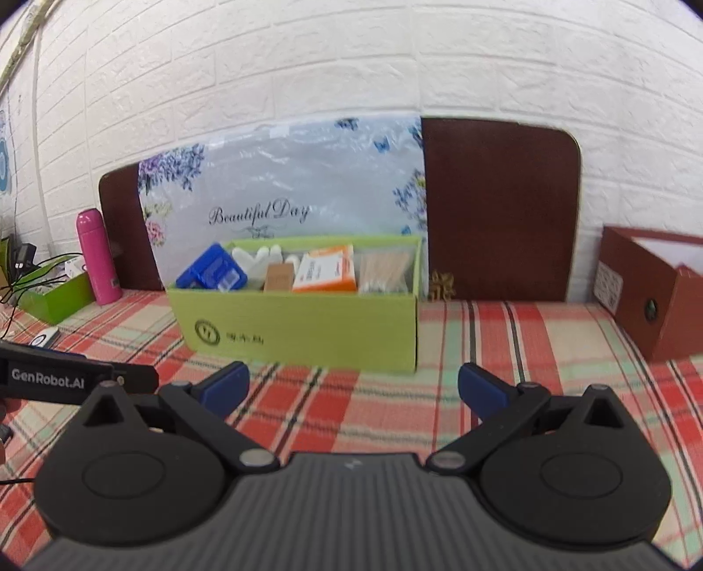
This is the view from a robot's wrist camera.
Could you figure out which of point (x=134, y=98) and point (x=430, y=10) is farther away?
point (x=134, y=98)
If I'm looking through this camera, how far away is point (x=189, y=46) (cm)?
approx. 38.3 cm
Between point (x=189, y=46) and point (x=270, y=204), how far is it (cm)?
approx. 32.7 cm
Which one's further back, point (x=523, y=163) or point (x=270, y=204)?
point (x=270, y=204)
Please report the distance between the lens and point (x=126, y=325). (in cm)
approx. 43.5 cm
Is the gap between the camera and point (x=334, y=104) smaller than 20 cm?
no
